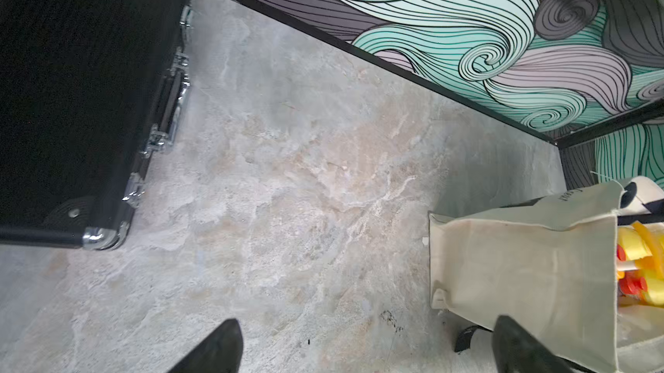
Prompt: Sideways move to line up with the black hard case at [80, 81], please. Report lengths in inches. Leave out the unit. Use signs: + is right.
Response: -10.2

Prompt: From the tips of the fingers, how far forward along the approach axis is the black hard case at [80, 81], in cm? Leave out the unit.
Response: 18.6

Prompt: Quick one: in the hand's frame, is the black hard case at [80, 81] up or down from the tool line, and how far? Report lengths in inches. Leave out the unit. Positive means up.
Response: 2.2

